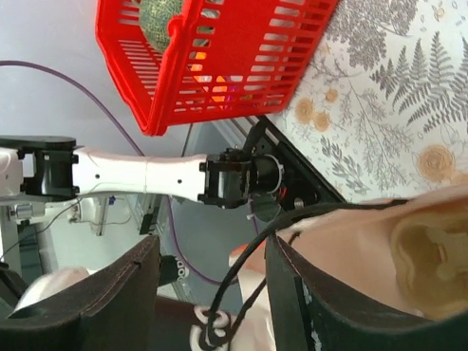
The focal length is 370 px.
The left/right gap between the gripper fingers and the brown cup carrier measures 244 mm to the right.
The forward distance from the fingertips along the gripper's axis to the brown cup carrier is 109 mm.
